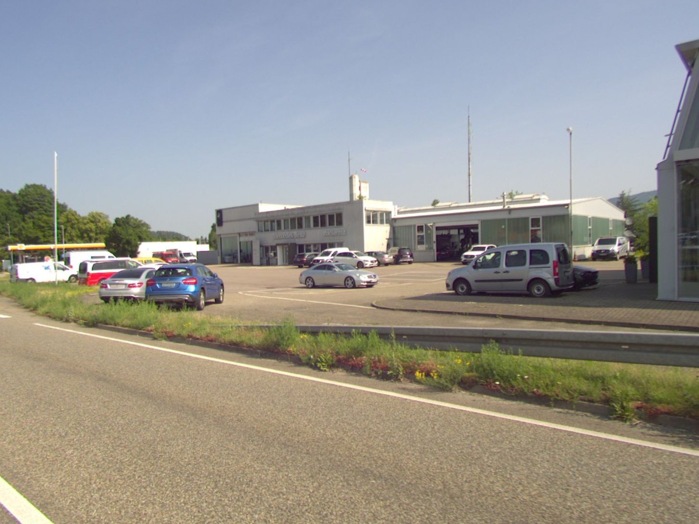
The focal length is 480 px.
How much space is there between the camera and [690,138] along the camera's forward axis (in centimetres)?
1354

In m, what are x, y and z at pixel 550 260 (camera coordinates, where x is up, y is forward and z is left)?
(0.06, 15.90, -6.38)

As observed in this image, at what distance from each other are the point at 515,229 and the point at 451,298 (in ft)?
97.7

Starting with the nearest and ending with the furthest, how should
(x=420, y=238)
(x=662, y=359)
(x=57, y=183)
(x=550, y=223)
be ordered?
(x=662, y=359) < (x=57, y=183) < (x=550, y=223) < (x=420, y=238)

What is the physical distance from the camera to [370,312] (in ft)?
47.7

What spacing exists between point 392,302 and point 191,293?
6709 millimetres

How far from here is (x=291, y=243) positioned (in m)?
56.3

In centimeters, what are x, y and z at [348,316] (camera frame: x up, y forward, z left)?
(-153, 1405, 5)

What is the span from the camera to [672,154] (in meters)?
13.4

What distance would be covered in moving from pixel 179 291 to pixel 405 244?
3944cm

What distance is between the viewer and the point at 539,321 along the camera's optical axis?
11981mm

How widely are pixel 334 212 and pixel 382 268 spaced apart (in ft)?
27.5

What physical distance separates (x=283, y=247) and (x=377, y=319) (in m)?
43.2

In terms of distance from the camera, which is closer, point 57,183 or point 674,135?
point 674,135

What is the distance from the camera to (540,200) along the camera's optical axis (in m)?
52.3

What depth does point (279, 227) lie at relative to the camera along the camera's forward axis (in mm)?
63681

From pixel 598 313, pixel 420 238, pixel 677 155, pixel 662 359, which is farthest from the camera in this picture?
pixel 420 238

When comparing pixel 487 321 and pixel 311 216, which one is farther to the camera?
pixel 311 216

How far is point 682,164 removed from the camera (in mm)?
13180

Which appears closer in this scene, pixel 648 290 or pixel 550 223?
pixel 648 290

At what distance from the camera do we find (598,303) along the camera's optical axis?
1427 centimetres

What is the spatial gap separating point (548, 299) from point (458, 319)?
16.1ft

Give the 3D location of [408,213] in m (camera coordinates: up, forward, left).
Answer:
(5.96, 62.43, -7.45)
